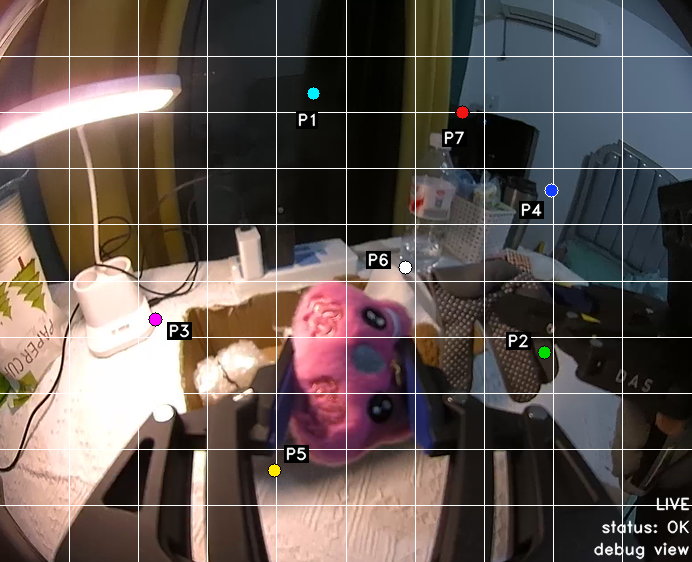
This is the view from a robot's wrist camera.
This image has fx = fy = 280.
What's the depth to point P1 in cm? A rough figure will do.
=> Around 69 cm.
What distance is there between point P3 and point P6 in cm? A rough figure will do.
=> Around 38 cm.
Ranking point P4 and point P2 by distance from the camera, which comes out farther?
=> Point P4.
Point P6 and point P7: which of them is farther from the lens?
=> Point P7.
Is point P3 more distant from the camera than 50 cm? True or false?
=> False.
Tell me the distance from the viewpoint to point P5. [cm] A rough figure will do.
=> Around 18 cm.
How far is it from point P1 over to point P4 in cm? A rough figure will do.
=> Around 181 cm.
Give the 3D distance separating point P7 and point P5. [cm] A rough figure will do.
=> Around 182 cm.
